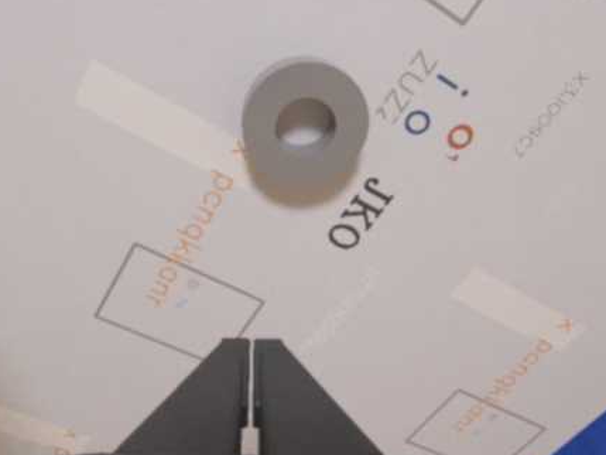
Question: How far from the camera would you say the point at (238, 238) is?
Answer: About 0.308 metres.

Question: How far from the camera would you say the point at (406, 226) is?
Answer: About 0.320 metres.

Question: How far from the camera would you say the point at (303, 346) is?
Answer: About 0.357 metres.

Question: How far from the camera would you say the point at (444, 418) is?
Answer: About 0.410 metres.

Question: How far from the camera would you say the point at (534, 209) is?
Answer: About 0.325 metres.

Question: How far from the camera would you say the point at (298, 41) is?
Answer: About 0.257 metres.

